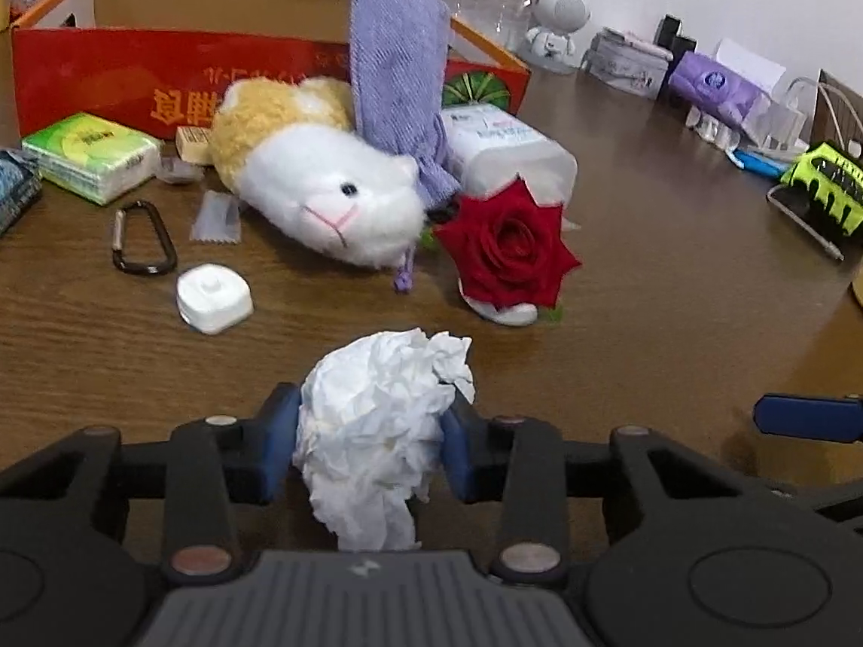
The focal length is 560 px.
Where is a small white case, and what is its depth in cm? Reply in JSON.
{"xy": [214, 297], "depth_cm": 20.9}
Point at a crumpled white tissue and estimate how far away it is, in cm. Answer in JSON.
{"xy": [386, 394], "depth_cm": 12.8}
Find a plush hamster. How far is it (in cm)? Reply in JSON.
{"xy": [326, 183], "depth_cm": 22.6}
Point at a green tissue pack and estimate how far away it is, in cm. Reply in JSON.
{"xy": [93, 157], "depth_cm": 25.3}
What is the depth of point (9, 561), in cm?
5.0
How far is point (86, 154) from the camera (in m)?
0.255
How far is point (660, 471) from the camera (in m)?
0.084
